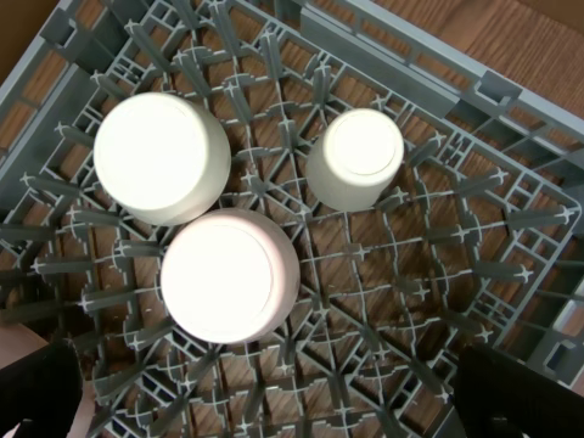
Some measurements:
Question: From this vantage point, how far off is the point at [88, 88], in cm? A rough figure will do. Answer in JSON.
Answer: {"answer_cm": 39}

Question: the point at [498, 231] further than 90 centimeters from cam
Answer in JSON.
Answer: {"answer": false}

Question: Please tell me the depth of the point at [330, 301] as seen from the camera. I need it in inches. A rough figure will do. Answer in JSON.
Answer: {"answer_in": 15}

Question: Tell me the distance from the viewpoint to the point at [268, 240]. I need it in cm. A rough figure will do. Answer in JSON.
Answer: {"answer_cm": 31}

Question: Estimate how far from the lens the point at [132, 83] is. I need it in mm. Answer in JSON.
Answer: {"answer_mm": 402}

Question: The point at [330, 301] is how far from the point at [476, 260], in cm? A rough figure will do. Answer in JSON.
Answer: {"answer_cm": 14}

